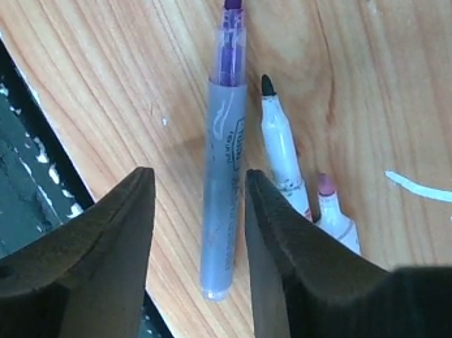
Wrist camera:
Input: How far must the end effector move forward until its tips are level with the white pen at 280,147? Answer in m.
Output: ~0.007 m
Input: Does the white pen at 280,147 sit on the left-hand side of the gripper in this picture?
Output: no
